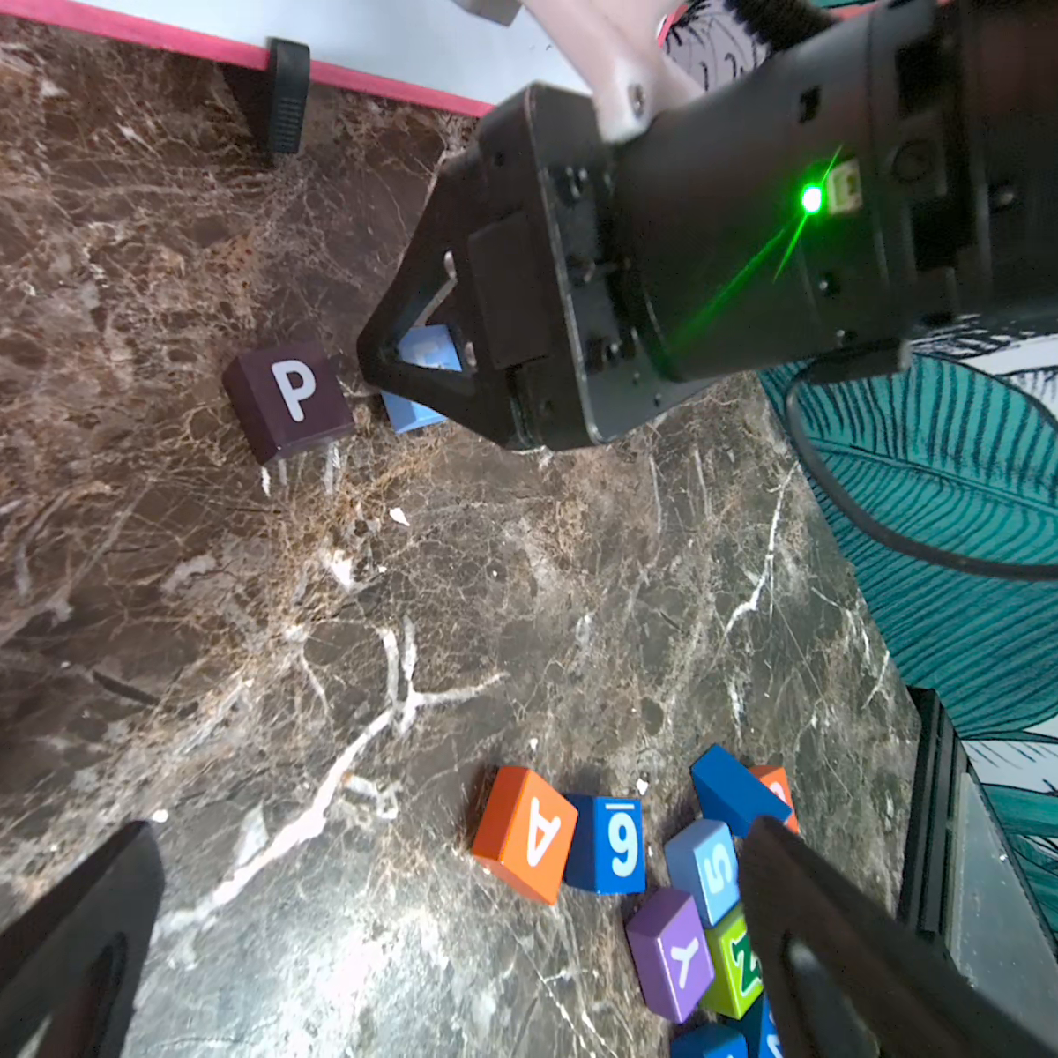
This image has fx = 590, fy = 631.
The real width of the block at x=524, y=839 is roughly 3.3 cm.
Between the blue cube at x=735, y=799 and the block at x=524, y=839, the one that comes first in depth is the block.
